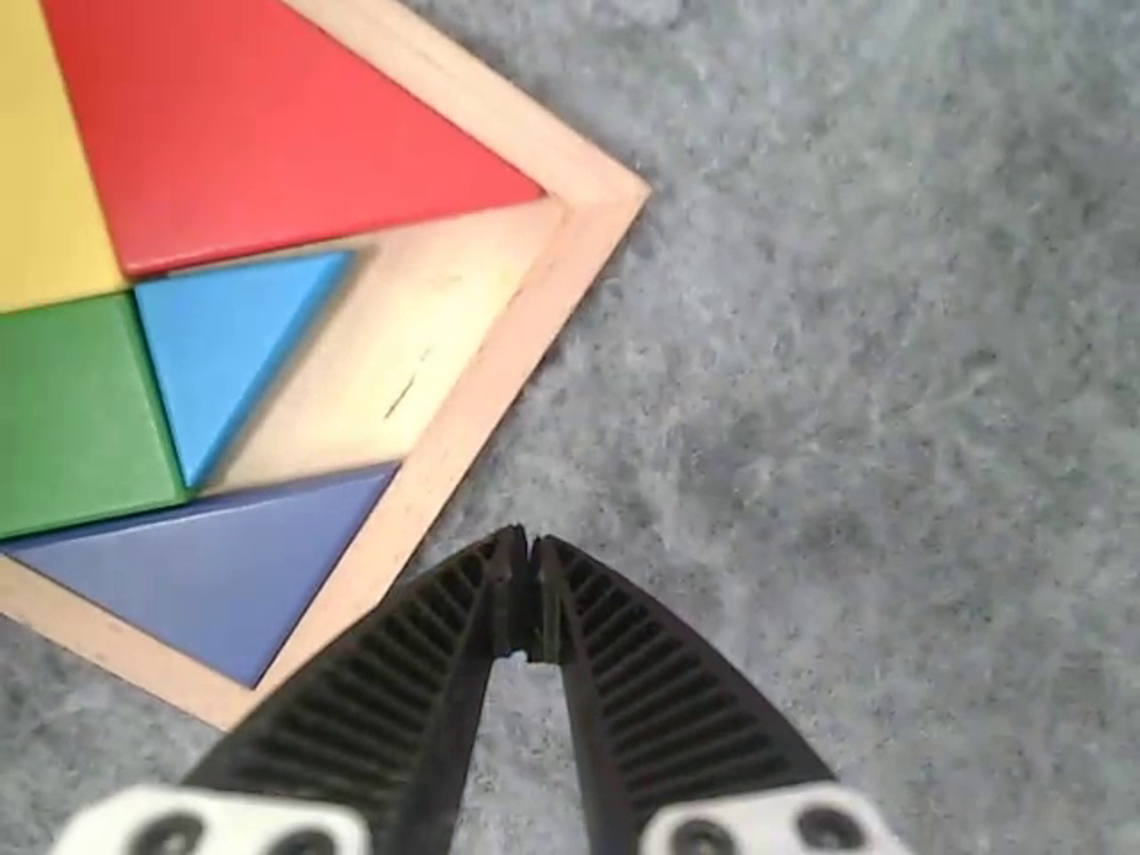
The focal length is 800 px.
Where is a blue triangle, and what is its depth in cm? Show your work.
Location: (219, 574)
Edges: (196, 503), (228, 675)
Apparent span = √((228 - 196)² + (675 - 503)²) = 175 px
Physical span ≈ 3.1 cm
Distance from the camera = focal length × physical span / apparent span = 800 × 3.1 / 175 = 14.2 cm
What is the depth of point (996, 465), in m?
0.154
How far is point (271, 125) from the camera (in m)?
0.125
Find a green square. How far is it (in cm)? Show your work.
Location: (84, 437)
Edges: (53, 307), (94, 518)
Apparent span = √((94 - 53)² + (518 - 307)²) = 215 px
Physical span ≈ 3.5 cm
Distance from the camera = focal length × physical span / apparent span = 800 × 3.5 / 215 = 13.0 cm
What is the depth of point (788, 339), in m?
0.147
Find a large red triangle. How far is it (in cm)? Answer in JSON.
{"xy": [239, 134], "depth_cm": 12.5}
